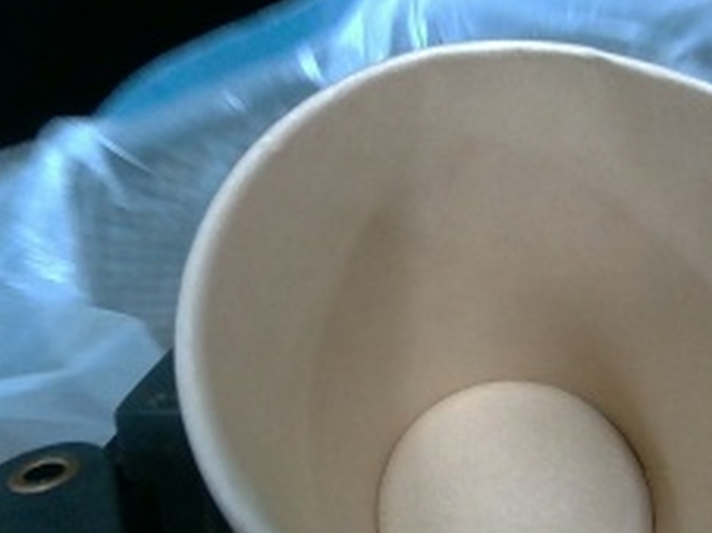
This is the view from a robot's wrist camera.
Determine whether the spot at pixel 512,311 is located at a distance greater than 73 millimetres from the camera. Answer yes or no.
yes
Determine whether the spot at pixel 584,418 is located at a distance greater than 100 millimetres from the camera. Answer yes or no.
yes
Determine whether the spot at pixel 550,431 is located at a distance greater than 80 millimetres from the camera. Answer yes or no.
yes
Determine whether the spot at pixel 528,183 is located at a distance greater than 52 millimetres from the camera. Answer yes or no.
yes
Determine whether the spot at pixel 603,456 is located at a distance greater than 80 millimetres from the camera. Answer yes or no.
yes
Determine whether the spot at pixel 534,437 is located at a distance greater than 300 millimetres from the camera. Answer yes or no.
no
